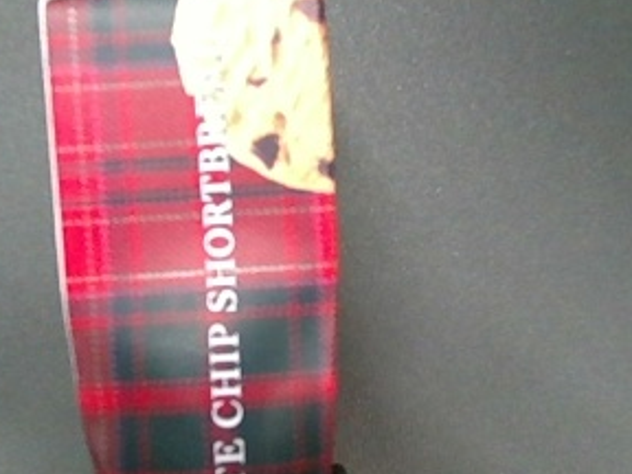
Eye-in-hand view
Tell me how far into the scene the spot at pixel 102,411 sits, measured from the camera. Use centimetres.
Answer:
11.9
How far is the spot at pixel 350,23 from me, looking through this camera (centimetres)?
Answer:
19.0
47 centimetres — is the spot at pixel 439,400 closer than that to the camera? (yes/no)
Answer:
Yes
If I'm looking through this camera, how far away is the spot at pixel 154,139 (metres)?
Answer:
0.114
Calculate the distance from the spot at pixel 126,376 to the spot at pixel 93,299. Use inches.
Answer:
0.5
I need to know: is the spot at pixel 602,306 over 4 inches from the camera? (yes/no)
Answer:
Yes
